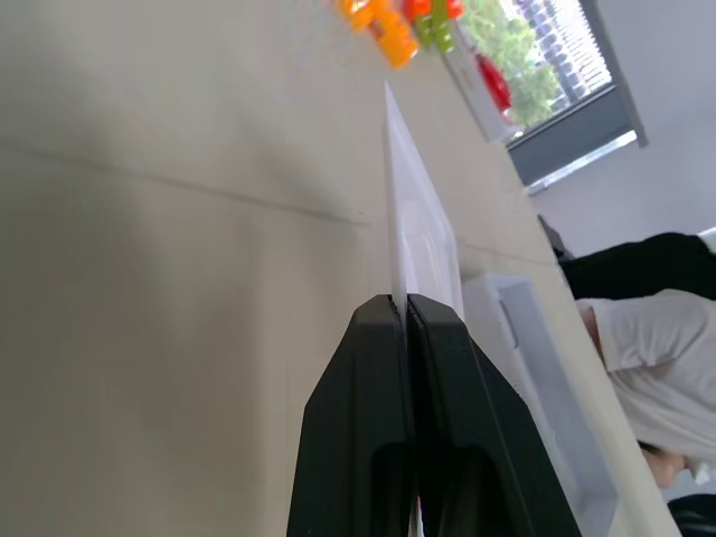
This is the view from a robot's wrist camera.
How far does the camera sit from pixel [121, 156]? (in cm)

14.0 centimetres, roughly.

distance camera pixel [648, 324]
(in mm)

Pixel [648, 324] sits about 954 millimetres away.

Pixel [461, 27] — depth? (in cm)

54.3 centimetres, roughly.

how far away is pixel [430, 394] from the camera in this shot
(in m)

Depth: 0.066 metres.

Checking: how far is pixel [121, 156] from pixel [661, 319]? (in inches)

Around 43.4 inches.

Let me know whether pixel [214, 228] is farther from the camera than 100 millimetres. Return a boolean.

true

